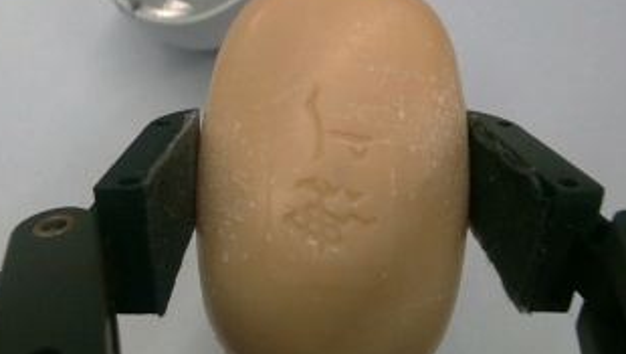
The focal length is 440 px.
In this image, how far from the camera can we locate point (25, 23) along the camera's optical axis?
0.730ft

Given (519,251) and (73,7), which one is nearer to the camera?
(519,251)

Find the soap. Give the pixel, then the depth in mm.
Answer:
(332, 183), 76 mm

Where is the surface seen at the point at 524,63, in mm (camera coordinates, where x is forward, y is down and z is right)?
(217, -56, 105)

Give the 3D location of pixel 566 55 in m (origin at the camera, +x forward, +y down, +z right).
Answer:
(0.218, -0.061, 0.127)

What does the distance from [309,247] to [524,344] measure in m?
0.15

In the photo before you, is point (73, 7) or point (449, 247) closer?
point (449, 247)

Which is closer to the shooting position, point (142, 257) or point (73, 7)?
point (142, 257)

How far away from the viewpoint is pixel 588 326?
2.84 inches

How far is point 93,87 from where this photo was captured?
0.700 ft

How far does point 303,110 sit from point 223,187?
0.83 inches

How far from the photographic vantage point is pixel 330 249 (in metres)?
0.08

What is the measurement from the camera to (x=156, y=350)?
18.6cm

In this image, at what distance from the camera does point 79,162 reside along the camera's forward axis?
0.669 ft

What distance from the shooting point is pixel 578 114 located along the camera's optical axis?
0.21m

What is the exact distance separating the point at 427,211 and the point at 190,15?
14.3cm

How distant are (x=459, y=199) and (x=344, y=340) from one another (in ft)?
0.11

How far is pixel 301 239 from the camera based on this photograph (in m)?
0.08
